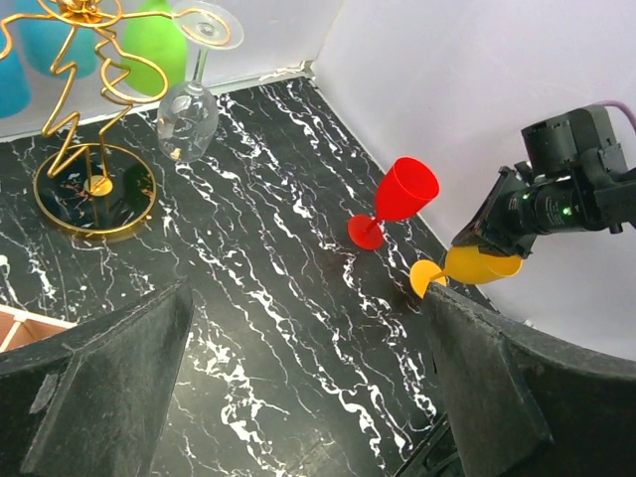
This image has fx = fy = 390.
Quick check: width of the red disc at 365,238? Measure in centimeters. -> ~4.9cm.
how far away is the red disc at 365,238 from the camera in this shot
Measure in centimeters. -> ~72.1cm.
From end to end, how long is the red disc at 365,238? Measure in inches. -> ~2.9in.
